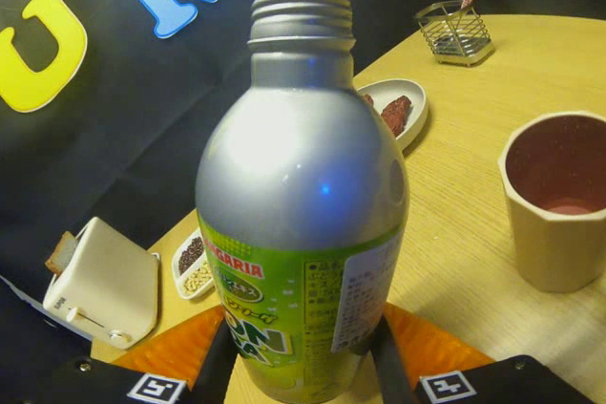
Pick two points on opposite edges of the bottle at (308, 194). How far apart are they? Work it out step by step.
Actual size: about 5.8 cm
Opposite edges: (198, 172), (406, 214)
Size in pixels = sqrt((406 - 198)^2 + (214 - 172)^2) = 212 px
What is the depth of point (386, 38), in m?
0.699
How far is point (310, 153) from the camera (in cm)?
7.1
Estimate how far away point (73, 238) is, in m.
0.398
